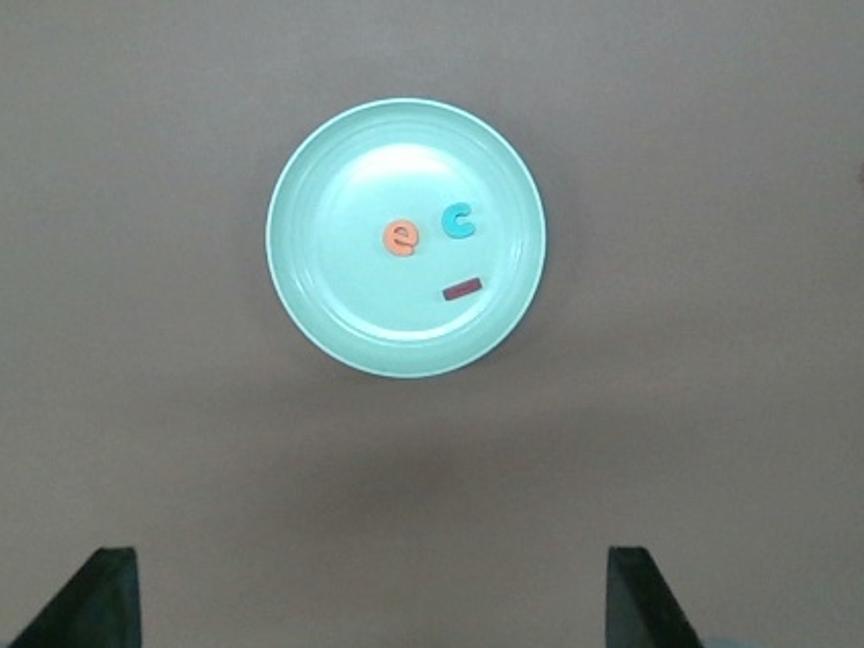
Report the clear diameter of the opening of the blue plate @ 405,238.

Roughly 0.185 m

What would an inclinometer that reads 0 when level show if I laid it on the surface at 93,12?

Roughly 0°

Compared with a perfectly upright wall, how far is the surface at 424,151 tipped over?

Roughly 84°

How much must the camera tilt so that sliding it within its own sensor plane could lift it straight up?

Roughly 80°

